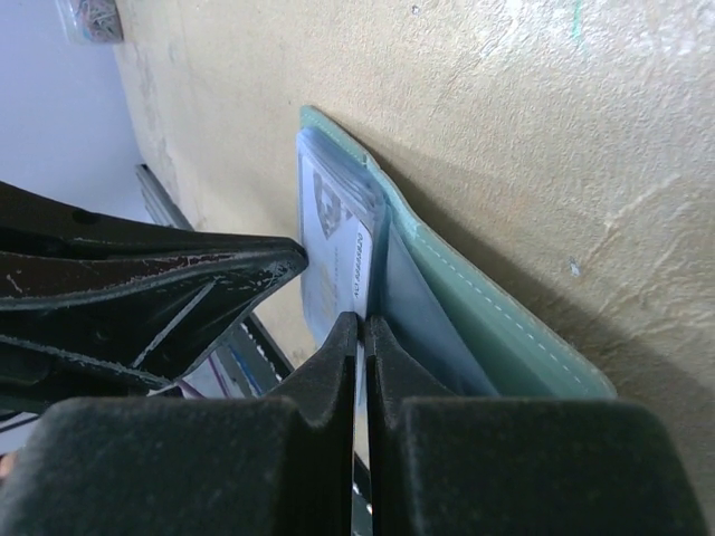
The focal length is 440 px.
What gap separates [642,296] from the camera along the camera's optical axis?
8.8 centimetres

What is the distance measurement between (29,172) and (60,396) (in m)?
0.62

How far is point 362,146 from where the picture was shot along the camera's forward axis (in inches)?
6.19

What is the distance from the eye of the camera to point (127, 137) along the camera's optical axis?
0.67m

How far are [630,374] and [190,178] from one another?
405 mm

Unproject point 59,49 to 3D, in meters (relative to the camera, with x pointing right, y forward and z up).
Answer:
(-0.408, 0.579, 0.300)

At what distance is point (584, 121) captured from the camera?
3.46 inches

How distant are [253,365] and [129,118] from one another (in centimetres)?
48.6

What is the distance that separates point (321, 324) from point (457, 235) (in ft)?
0.27

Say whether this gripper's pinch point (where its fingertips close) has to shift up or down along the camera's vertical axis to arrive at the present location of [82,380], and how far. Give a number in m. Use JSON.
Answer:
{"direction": "down", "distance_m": 0.026}

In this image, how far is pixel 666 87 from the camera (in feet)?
0.24

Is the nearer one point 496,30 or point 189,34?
point 496,30

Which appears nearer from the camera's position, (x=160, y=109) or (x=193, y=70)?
(x=193, y=70)

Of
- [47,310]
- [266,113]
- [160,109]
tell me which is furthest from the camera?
[160,109]

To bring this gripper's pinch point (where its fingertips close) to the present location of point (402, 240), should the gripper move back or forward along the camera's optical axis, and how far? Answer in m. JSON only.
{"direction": "back", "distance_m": 0.022}

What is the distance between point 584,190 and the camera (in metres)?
0.09

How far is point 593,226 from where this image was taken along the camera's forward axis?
3.66 inches

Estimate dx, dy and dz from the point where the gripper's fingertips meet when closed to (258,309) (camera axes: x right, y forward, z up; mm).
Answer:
(-83, 198, -13)

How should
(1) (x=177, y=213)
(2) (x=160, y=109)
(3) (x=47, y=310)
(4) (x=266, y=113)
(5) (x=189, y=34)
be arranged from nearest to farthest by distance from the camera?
1. (3) (x=47, y=310)
2. (4) (x=266, y=113)
3. (5) (x=189, y=34)
4. (2) (x=160, y=109)
5. (1) (x=177, y=213)

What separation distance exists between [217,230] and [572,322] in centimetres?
34.2

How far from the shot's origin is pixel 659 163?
0.259 ft

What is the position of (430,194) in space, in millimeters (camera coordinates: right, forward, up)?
(20, 134, 24)

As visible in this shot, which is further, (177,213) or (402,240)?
(177,213)

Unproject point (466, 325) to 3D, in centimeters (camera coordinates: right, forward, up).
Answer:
(2.6, 11.3, -1.3)

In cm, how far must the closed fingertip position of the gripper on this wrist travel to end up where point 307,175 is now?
5.7

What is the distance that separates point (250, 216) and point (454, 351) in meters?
0.21

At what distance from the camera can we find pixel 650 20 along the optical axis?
7.4 centimetres
